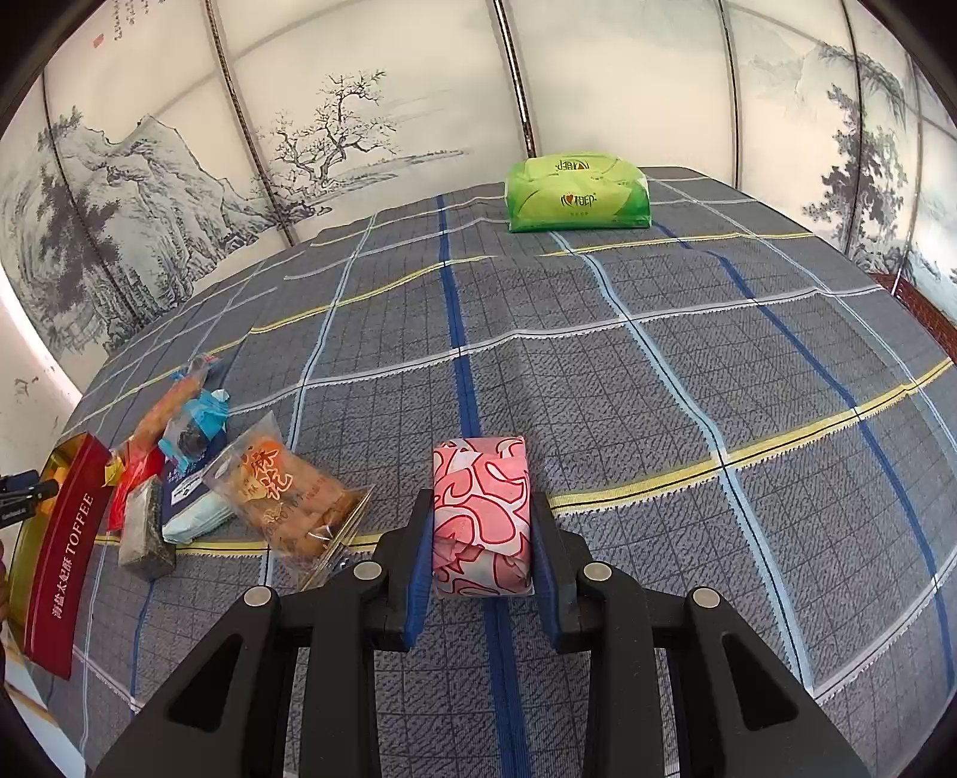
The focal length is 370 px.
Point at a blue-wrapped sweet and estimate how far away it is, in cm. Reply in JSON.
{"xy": [195, 428], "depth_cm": 17.1}
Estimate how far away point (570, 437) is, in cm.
15.8
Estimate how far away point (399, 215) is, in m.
0.46
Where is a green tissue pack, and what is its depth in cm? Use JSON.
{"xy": [578, 192], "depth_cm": 28.2}
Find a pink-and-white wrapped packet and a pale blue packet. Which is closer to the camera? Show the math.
Pink-and-white wrapped packet: pixel (482, 515), depth: about 10.1 cm
Pale blue packet: pixel (198, 509), depth: about 15.2 cm
Depths: 10.1 < 15.2
Closer: pink-and-white wrapped packet
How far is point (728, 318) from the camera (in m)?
0.19
